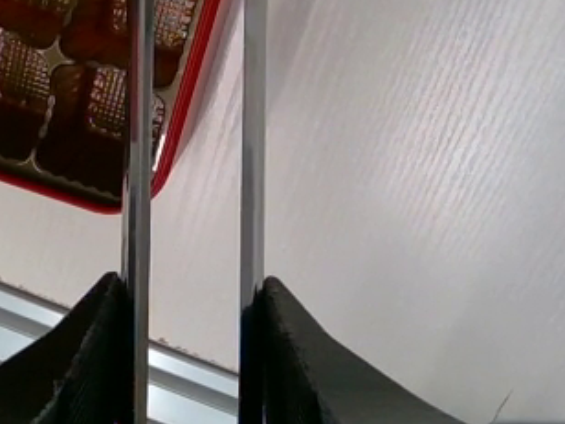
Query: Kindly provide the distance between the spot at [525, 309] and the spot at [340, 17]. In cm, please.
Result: 14.9 cm
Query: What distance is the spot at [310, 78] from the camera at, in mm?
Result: 288 mm
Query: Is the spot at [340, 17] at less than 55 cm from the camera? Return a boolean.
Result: true
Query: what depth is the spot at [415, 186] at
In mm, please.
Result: 303 mm
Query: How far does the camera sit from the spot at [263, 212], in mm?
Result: 310 mm
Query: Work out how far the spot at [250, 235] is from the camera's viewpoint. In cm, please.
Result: 31.1 cm
